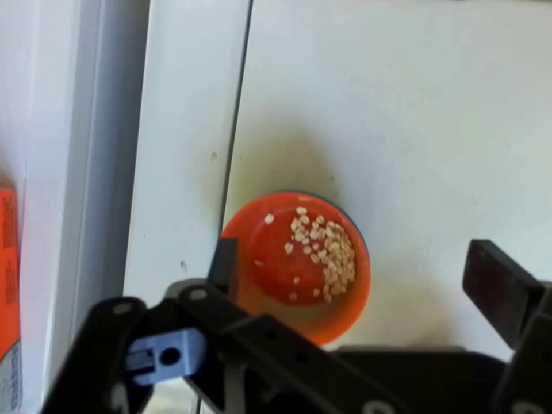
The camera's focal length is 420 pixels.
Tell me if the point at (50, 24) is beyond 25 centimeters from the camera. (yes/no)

yes

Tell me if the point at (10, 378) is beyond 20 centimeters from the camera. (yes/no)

yes

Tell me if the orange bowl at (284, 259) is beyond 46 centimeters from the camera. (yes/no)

no

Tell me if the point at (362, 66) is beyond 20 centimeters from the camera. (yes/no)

yes

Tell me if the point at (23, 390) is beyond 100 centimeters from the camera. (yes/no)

no

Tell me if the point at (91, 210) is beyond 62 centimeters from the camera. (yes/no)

no

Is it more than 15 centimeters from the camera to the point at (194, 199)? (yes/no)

yes

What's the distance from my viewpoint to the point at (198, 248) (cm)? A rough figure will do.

39 centimeters

